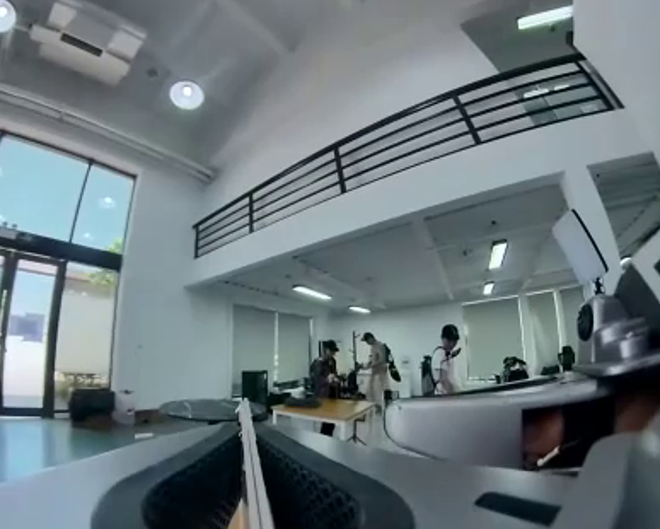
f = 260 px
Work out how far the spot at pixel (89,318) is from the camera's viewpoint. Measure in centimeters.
251.7 cm
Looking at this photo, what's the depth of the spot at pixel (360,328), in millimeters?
7045 mm
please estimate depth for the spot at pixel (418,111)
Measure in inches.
106.4 in
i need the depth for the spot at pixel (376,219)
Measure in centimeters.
250.0 cm
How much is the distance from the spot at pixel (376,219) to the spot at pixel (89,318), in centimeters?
389.3 cm
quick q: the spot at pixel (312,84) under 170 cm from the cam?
no
